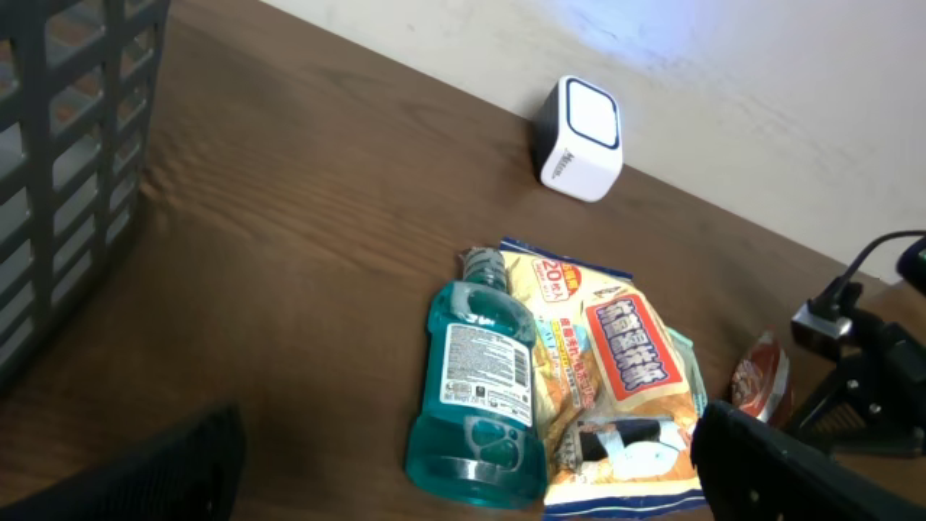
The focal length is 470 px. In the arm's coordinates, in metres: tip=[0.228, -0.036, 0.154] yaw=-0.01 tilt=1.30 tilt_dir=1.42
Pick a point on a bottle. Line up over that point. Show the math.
Bottle: at (473, 462)
Going straight down, the gripper lands: below the picture
Gap right in the picture ≈ 0.067 m
Gap up in the picture ≈ 0.053 m
Picture right, in the arm's axes = (cos(yaw), sin(yaw)) = (cos(-0.01), sin(-0.01)) = (1.000, -0.010)
Picture up, in the arm's axes = (-sin(yaw), cos(yaw)) = (0.010, 1.000)
Move = gap right × picture right + gap up × picture up = 0.067 × (1.000, -0.010) + 0.053 × (0.010, 1.000) = (0.068, 0.052) m
Goal = tip + move = (0.228, -0.036) + (0.068, 0.052) = (0.296, 0.016) m
Distance to move = √(0.068² + 0.052²) = 0.086 m
Lined up to begin with (within 0.02 m)? 0.086 ≥ 0.02, so no
